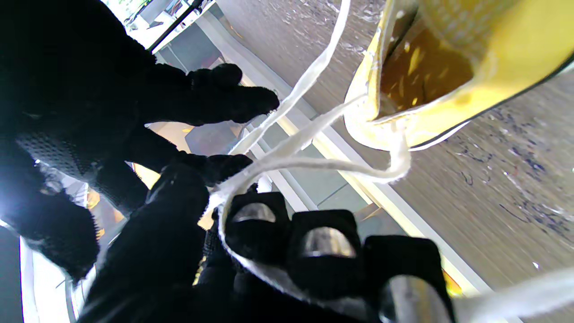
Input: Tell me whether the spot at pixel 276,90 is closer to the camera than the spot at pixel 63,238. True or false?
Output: false
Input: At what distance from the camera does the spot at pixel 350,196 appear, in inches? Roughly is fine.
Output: roughly 20 inches
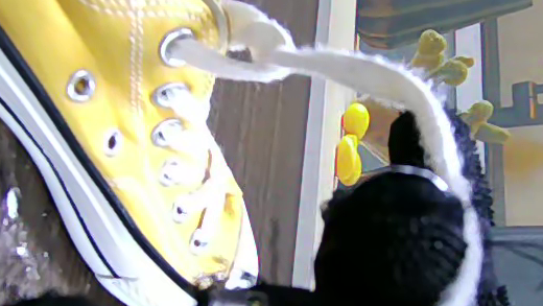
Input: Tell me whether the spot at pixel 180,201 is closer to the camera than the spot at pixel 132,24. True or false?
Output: false
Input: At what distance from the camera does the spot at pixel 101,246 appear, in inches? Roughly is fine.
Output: roughly 9 inches
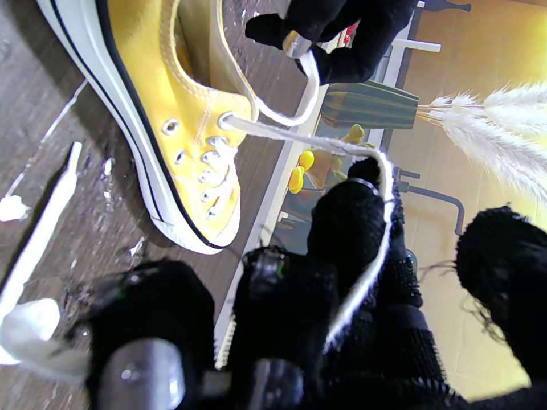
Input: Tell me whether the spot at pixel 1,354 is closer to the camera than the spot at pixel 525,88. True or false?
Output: true
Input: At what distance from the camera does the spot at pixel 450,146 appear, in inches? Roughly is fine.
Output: roughly 23 inches
